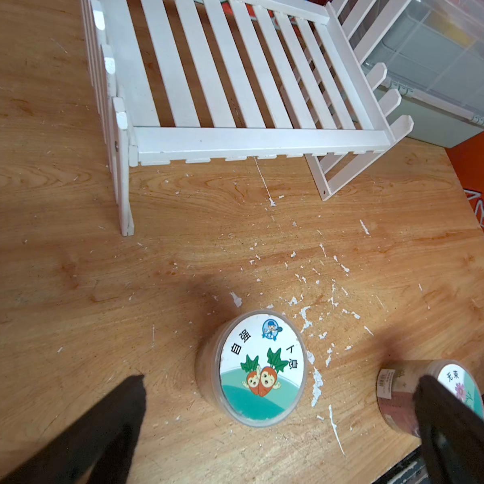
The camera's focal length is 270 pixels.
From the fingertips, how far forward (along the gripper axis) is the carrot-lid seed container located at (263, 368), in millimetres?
89 millimetres forward.

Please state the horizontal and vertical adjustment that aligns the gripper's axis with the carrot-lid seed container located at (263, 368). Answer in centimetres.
Shift 1.1 centimetres left and 10.4 centimetres down.

